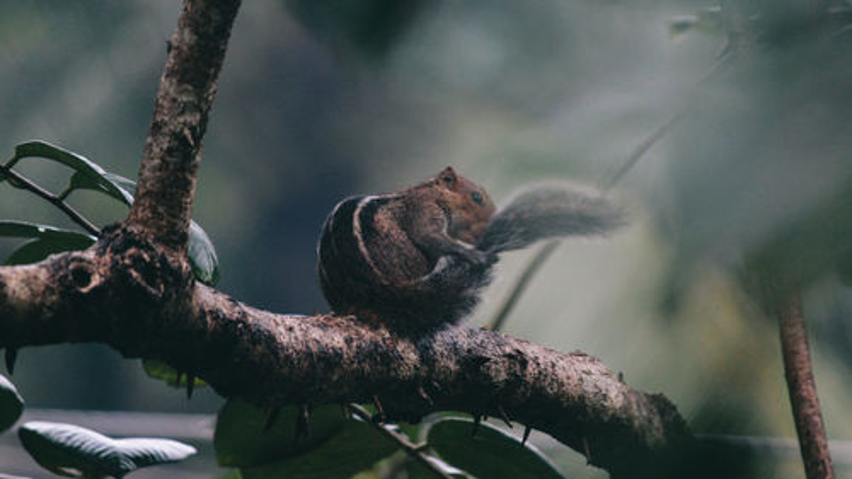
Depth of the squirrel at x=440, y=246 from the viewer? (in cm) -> Approximately 76.7 cm
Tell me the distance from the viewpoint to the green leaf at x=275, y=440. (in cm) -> Approximately 64.5 cm
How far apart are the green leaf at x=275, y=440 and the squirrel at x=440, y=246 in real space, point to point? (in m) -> Approximately 0.185 m
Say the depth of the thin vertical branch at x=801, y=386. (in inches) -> Approximately 24.7 in
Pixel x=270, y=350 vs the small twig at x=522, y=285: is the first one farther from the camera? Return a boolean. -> False
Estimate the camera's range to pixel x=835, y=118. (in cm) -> Approximately 47.4 cm
